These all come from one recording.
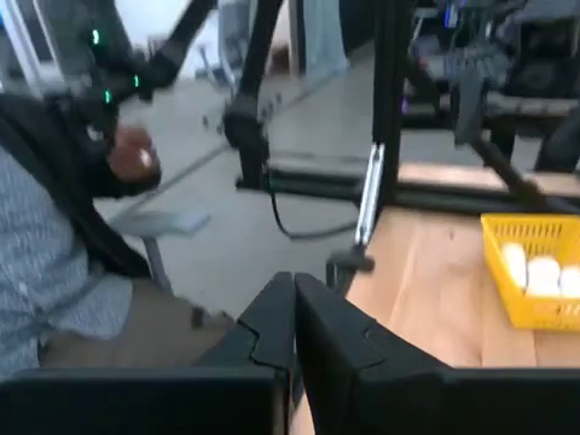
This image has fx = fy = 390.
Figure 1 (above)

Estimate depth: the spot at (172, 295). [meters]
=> 0.828
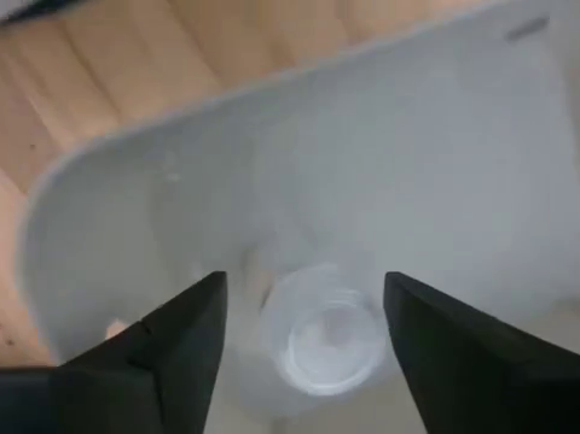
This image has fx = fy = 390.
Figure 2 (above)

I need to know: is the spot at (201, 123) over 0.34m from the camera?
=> No
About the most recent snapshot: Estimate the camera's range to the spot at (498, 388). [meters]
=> 0.064
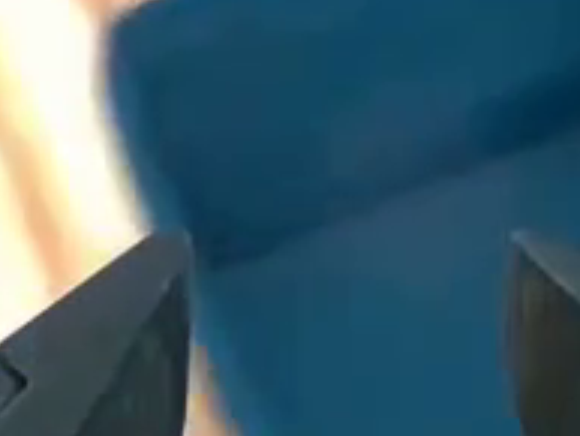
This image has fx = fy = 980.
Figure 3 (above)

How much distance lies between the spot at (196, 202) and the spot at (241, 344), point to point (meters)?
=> 0.060
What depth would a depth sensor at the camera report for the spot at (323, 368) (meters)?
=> 0.395
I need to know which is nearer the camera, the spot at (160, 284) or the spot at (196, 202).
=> spot at (160, 284)
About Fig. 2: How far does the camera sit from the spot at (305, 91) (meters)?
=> 0.154
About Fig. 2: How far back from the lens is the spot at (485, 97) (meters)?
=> 0.169
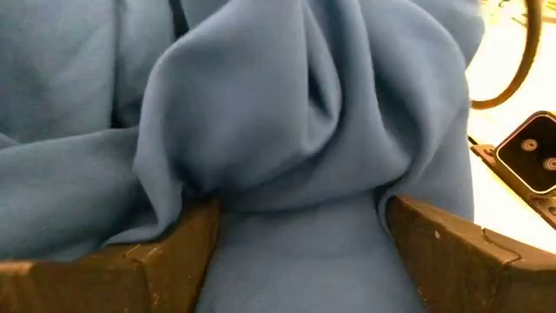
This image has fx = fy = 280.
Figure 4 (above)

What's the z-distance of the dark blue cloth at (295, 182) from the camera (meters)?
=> 0.093
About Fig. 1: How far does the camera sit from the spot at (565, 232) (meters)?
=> 0.503
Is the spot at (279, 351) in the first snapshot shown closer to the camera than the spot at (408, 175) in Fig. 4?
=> Yes
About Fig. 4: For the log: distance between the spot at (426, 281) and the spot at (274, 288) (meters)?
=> 0.046
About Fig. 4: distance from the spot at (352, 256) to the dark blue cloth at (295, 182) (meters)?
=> 0.032
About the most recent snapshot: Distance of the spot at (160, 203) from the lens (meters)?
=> 0.077
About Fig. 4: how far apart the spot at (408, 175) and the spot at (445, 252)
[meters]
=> 0.028
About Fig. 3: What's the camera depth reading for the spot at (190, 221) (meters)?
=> 0.397
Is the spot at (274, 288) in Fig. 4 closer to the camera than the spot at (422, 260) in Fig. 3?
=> Yes
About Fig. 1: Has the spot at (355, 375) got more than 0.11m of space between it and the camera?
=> No
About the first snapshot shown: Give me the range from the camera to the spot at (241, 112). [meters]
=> 0.665
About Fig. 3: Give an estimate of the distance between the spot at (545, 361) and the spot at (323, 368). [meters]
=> 0.300
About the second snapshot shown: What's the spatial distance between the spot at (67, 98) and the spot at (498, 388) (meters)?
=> 0.154
